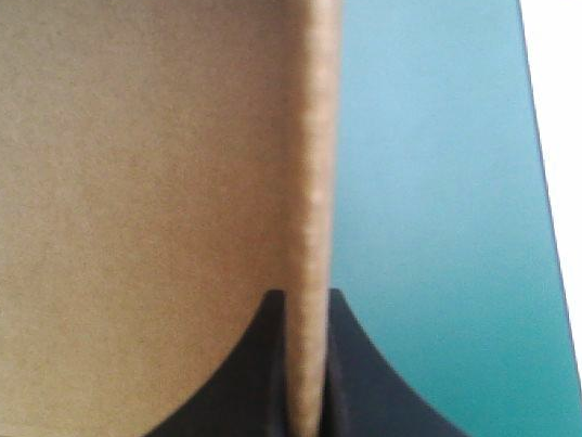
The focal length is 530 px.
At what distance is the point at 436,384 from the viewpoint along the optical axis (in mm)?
267

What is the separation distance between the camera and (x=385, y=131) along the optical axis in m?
0.249

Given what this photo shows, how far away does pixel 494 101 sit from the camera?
9.98 inches

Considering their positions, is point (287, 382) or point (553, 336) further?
point (553, 336)

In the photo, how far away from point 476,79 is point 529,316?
0.390 feet

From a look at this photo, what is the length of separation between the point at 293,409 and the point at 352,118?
182 mm

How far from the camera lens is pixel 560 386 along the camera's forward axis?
274 millimetres

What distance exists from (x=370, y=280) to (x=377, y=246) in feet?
0.054

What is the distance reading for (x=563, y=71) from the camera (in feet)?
0.842

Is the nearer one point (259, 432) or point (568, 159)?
point (259, 432)

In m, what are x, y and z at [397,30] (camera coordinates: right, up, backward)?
(0.049, 0.087, -0.245)

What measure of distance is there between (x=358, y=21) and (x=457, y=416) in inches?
7.75

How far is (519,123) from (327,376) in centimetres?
21.2

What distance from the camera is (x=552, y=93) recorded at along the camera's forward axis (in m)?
0.257

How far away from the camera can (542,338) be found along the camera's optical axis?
0.885ft

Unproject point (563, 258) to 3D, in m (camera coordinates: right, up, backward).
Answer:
(0.135, -0.020, -0.268)

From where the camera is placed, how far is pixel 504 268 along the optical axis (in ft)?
0.865

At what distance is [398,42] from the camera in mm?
245

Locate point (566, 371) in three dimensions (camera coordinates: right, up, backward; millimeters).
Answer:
(138, -76, -273)

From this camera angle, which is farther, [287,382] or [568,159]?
[568,159]
